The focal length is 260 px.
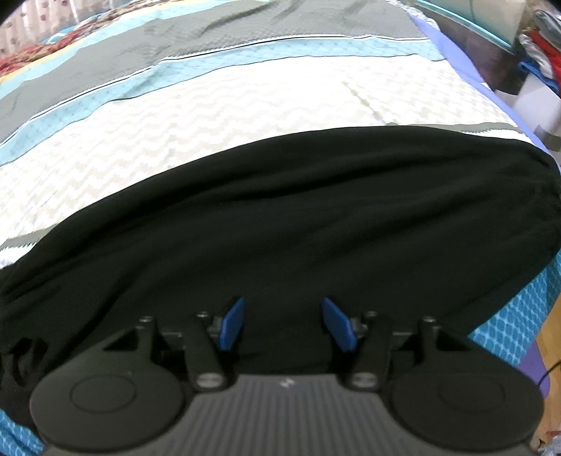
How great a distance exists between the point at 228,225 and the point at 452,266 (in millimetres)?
164

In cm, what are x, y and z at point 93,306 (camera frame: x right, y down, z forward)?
(-13.3, 4.4, 13.7)

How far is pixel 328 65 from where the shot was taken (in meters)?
0.37

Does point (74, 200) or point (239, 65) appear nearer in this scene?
point (74, 200)

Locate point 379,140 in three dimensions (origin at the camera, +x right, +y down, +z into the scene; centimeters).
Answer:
(8.4, -9.3, 21.7)

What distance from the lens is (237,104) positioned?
0.973 ft

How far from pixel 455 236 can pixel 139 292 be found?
0.23 meters

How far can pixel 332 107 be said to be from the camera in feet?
0.94

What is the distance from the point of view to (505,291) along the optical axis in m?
0.16

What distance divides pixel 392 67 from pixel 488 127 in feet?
0.69

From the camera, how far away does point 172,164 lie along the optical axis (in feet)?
0.80

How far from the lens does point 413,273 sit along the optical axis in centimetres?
15.9

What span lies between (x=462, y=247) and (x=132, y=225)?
25.5 centimetres

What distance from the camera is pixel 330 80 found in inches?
13.20

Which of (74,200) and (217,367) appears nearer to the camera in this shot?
(217,367)

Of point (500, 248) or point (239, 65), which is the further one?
point (239, 65)

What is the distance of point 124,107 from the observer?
12.74 inches

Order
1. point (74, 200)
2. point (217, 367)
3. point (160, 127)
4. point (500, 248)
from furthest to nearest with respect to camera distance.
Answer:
point (160, 127) > point (74, 200) > point (500, 248) > point (217, 367)

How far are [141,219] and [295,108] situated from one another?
0.22 meters

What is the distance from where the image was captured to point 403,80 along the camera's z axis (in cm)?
35.1

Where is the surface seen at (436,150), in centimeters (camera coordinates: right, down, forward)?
(15.0, -9.2, 22.2)

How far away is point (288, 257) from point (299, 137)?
10.8 centimetres

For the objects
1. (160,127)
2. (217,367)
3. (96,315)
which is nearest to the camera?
(217,367)
